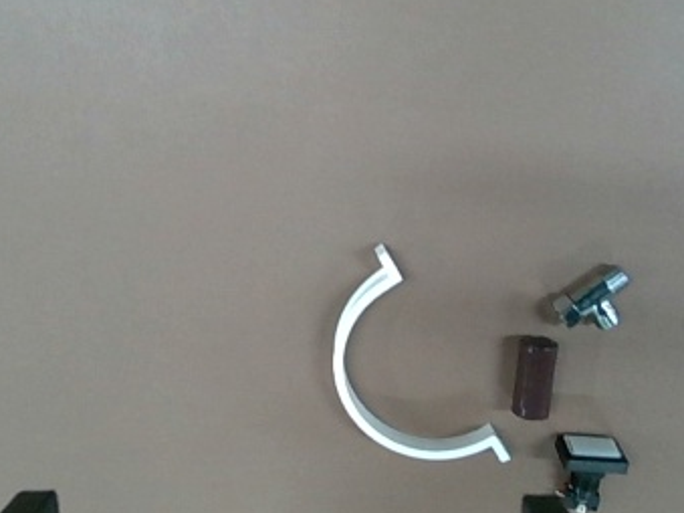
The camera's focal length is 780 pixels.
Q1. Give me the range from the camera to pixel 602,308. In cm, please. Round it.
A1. 60 centimeters

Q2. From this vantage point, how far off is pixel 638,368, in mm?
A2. 632 millimeters

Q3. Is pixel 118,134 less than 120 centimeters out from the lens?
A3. yes

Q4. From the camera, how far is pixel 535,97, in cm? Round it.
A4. 58 centimeters

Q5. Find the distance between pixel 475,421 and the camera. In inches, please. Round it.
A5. 25 inches

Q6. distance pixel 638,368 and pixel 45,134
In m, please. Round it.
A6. 0.50 meters

